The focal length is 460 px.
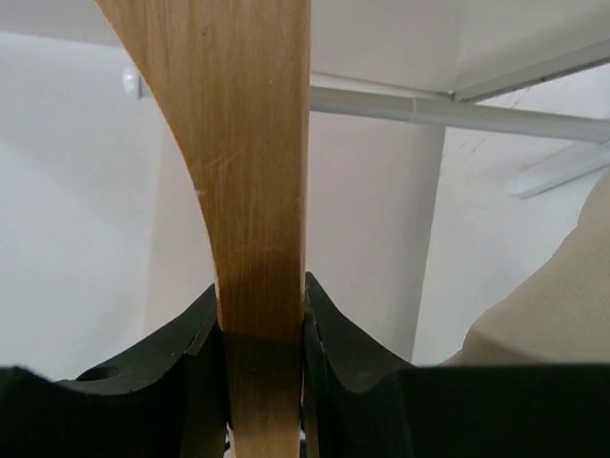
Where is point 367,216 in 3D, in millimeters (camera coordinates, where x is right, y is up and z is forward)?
(131, 26, 983)

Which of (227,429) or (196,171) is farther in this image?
(227,429)

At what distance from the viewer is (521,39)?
0.592 m

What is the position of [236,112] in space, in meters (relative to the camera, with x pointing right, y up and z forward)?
(-0.011, 0.019, 0.076)

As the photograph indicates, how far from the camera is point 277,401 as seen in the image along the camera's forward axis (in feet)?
0.372

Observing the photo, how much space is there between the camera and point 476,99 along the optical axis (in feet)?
2.663

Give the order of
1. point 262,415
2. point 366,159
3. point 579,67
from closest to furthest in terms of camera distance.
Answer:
point 262,415, point 579,67, point 366,159

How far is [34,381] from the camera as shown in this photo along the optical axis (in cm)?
3.7

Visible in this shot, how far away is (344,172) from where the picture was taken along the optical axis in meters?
0.962

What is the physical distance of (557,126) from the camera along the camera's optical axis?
1.484ft

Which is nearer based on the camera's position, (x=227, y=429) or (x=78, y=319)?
(x=227, y=429)

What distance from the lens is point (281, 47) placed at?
72mm

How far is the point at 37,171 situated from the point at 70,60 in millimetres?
214

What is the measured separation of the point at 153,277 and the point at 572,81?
75.9 cm

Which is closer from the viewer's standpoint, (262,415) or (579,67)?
(262,415)

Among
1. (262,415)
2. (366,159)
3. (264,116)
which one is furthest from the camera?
(366,159)

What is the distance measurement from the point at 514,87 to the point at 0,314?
3.209 feet

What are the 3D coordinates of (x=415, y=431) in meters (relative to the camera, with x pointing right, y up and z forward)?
(0.008, -0.014, 0.033)

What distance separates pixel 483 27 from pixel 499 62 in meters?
0.140

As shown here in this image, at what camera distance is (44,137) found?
824 millimetres

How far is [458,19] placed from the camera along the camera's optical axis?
56.2cm

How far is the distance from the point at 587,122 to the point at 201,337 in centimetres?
48.6

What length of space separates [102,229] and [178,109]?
0.869 metres
